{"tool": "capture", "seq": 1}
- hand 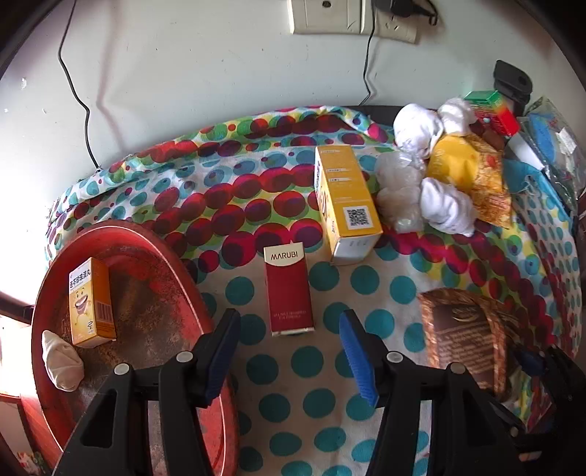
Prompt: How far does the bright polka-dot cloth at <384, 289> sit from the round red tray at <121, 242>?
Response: 26.7 cm

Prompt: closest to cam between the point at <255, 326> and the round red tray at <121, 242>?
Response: The point at <255, 326>

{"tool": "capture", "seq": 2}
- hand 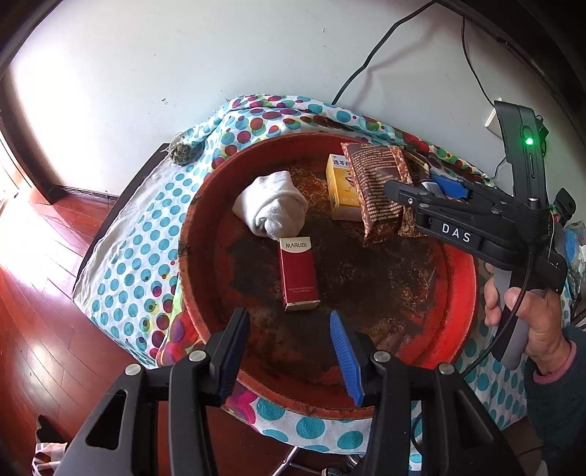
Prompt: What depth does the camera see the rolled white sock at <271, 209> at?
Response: 19.5 cm

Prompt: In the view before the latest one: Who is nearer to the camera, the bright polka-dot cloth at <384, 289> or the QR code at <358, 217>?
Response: The QR code

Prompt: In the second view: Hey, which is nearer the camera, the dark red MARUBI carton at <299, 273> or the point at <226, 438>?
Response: The dark red MARUBI carton at <299, 273>

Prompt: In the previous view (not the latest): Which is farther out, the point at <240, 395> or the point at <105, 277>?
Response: The point at <105, 277>

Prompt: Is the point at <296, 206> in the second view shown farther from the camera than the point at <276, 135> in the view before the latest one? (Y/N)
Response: N

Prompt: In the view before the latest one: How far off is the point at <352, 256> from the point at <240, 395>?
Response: 13.8 cm

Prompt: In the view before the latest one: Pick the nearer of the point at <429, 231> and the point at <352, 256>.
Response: The point at <352, 256>

